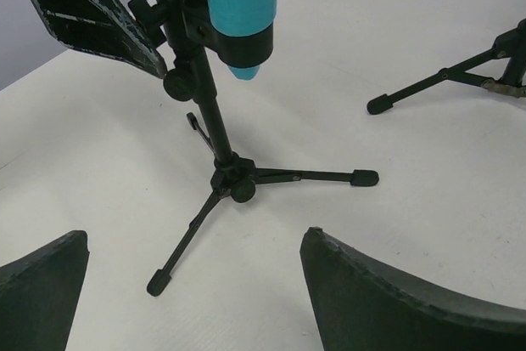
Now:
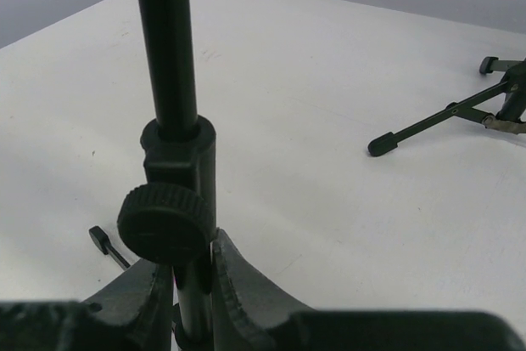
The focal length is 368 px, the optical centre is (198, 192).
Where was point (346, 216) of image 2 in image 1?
[327, 160]
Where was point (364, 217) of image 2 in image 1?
[341, 162]
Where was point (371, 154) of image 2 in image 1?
[369, 112]
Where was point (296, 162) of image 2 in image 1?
[305, 117]
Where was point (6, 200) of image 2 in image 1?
[102, 135]
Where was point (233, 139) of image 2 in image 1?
[263, 97]
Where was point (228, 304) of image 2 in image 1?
on the gripper
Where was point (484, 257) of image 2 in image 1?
[426, 199]
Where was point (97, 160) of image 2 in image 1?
[163, 110]
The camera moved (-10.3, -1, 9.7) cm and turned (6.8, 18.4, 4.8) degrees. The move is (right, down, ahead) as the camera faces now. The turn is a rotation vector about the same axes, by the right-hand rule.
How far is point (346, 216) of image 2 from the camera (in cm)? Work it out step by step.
Match in image 1: (327, 160)
Lens distortion: small
Without the rotation = (327, 160) rotated by (-6.8, -18.4, -4.8) degrees = (203, 199)
Parallax in x = 203 - 346 = -143 px
Pixels from centre = 203 - 198 = 5 px
Depth = (focal length * move right - pixels from centre * move ahead) / parallax = (368 * (-10.3) - 5 * 9.7) / (-143) = (-3790.4 - 48.5) / (-143) = -3838.9 / (-143) = 26.8 cm
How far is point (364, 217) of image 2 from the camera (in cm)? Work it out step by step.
Match in image 1: (341, 162)
Lens distortion: small
Without the rotation = (341, 162) rotated by (-6.8, -18.4, -4.8) degrees = (215, 200)
Parallax in x = 215 - 364 = -149 px
Pixels from centre = 215 - 198 = 17 px
Depth = (focal length * move right - pixels from centre * move ahead) / parallax = (368 * (-10.3) - 17 * 9.7) / (-149) = (-3790.4 - 164.9) / (-149) = -3955.3 / (-149) = 26.5 cm
